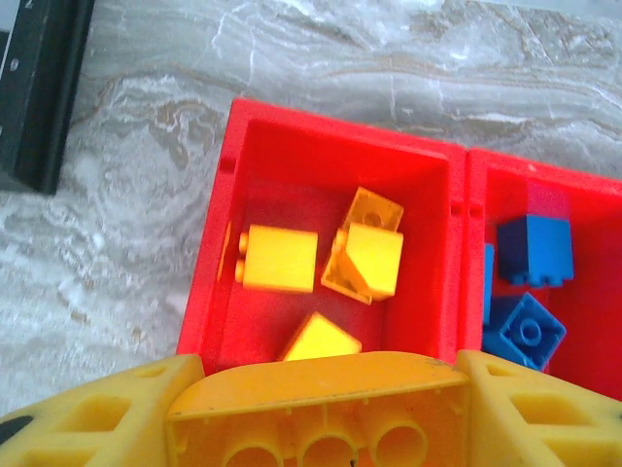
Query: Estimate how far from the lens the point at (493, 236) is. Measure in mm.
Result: About 268 mm.
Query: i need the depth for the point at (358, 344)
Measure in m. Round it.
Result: I'd estimate 0.21 m.
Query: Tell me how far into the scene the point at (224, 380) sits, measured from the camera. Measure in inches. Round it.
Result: Approximately 3 in.
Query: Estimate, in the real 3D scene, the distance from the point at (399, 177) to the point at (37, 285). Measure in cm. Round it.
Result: approx 22 cm
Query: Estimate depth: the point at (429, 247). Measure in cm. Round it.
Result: It's about 20 cm away.
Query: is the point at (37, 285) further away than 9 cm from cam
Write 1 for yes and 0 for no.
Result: 1
